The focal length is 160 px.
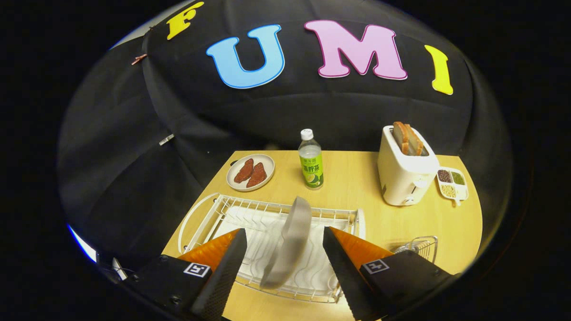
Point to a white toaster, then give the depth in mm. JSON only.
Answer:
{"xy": [403, 175], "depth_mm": 278}

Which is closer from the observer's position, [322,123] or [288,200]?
[288,200]

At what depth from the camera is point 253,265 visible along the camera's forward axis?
291mm

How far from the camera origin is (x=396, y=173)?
0.986 feet

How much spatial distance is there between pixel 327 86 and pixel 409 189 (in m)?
0.457

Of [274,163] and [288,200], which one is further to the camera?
[274,163]

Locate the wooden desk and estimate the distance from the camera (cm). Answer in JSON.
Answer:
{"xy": [358, 181], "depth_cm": 45.7}

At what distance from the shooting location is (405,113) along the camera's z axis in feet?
1.535

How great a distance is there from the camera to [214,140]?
2.551 ft

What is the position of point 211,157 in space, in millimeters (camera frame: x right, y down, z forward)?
(-439, -23, 861)

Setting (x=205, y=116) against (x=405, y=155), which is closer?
(x=405, y=155)

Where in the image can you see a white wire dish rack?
[243, 215]

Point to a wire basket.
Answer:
(420, 246)

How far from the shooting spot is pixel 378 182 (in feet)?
1.415

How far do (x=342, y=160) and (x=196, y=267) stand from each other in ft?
1.874

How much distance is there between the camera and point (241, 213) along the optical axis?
0.442 m

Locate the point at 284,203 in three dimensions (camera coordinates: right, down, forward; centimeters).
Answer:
(-0.4, 14.9, 45.6)

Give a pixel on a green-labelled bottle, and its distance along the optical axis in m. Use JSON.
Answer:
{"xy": [310, 160], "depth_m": 0.399}

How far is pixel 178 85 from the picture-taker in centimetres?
55.9

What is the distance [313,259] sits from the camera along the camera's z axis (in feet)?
0.925

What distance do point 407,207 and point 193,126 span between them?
0.997m

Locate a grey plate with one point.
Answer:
(290, 243)

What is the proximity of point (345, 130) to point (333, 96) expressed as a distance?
167mm
